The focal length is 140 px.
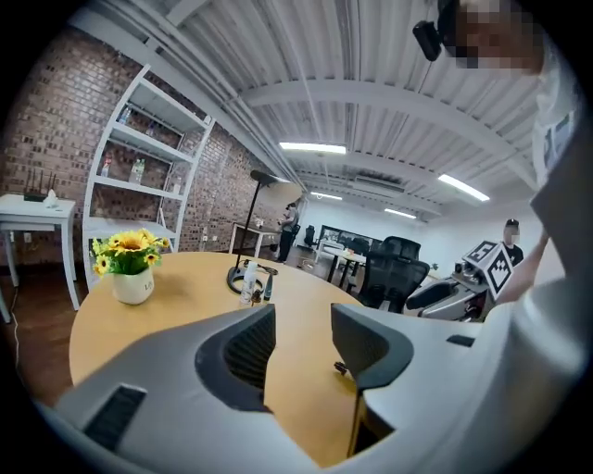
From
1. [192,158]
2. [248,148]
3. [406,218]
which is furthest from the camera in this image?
[406,218]

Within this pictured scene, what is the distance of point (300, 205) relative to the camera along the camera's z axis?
4.98 meters

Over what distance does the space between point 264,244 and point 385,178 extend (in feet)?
13.98

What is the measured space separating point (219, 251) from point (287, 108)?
10.200ft

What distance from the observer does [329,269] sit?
13.357ft

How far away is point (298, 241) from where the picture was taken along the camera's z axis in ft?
16.88

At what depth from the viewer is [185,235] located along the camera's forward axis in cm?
193.5

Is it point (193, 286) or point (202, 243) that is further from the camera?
point (202, 243)

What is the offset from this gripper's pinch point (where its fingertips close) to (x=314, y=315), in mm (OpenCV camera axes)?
(47, 242, 350)

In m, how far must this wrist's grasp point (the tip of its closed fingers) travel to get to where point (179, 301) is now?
0.42

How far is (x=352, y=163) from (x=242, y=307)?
10.969ft

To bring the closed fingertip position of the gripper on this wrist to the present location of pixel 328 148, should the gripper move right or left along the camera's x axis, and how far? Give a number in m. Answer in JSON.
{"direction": "right", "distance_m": 0.467}

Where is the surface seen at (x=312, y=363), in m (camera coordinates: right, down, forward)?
(0.031, 0.301, 0.253)

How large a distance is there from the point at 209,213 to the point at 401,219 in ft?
18.98

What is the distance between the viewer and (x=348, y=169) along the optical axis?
3751 mm

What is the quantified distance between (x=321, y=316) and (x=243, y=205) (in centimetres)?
317.7

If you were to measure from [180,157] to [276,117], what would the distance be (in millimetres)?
2063

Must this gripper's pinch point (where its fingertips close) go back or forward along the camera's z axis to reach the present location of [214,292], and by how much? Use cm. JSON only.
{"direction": "forward", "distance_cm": 30.6}

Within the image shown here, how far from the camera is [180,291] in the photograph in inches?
13.51

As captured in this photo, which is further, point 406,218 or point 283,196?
point 406,218

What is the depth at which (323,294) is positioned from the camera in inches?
25.52

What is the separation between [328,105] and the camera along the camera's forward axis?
1.74m

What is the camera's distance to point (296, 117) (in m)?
2.19

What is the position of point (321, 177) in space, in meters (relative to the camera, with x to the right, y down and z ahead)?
(0.765, -1.896, 4.510)

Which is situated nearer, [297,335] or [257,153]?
[297,335]

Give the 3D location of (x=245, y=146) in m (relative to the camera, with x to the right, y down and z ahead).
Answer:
(-1.157, -1.852, 2.603)

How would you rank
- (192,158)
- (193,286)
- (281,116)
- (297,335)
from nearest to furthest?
(297,335) < (193,286) < (192,158) < (281,116)
